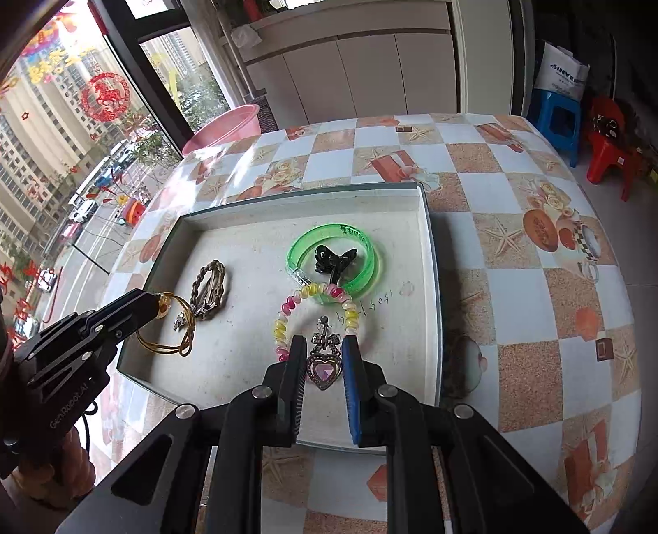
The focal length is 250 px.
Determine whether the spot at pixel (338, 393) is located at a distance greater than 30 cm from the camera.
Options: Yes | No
No
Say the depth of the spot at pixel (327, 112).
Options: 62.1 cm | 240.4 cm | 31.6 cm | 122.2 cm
122.2 cm
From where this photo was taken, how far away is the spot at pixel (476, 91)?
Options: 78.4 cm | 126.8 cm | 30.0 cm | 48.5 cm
78.4 cm
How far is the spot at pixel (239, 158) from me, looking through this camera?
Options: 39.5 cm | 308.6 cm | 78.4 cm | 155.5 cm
39.5 cm
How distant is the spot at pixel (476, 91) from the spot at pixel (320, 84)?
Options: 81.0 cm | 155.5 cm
81.0 cm
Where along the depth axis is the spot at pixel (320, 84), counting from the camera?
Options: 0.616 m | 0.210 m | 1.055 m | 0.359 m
1.055 m
